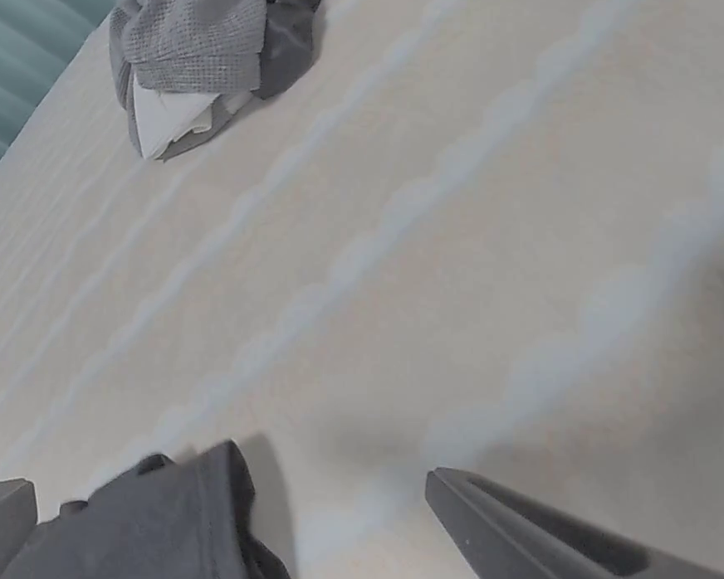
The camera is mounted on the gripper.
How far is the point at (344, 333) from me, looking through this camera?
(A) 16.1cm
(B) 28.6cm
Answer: A
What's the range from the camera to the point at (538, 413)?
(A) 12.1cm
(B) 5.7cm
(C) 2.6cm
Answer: A
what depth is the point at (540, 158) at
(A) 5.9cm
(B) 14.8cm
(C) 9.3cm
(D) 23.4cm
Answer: B
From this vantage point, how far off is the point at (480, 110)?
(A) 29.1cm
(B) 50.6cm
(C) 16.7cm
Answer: C
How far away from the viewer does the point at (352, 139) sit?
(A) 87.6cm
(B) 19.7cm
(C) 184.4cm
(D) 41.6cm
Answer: B
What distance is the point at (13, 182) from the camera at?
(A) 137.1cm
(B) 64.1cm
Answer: B
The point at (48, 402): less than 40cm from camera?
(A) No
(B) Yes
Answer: B
